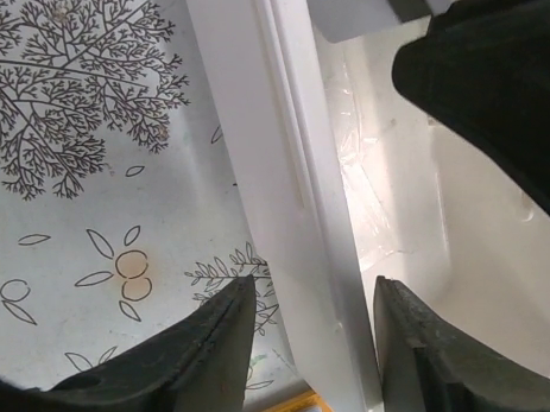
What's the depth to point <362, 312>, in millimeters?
Roughly 124 millimeters.
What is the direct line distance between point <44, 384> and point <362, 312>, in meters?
Close to 0.097 meters.
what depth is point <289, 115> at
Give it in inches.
4.3 inches.
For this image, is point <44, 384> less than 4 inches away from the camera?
No
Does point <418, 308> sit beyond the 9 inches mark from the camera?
No
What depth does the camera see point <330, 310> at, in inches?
About 5.0 inches from the camera.
